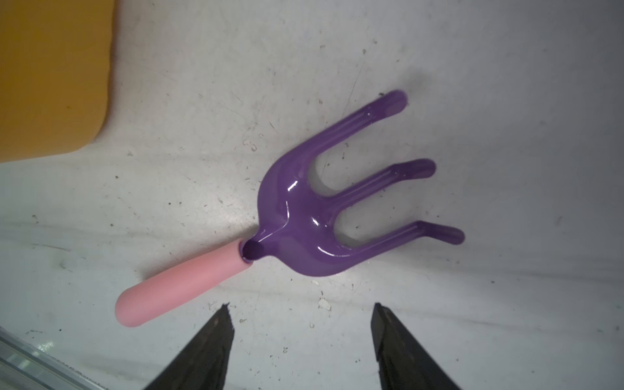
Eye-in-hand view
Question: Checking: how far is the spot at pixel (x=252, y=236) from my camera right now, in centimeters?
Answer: about 13.3 centimeters

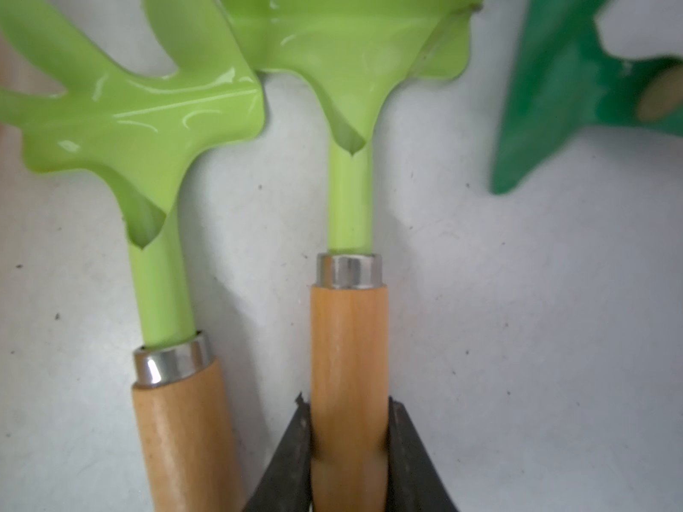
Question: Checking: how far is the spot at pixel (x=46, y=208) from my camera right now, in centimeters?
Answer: about 8.9 centimeters

